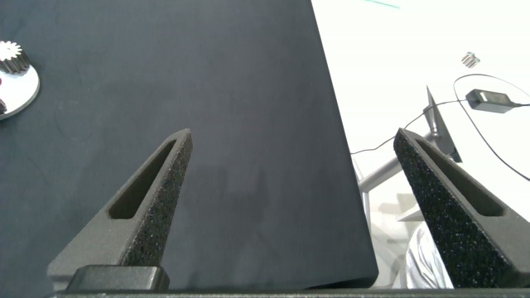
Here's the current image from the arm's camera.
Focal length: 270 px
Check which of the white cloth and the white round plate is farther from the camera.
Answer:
white cloth
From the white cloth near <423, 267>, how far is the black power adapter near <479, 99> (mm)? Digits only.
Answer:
461
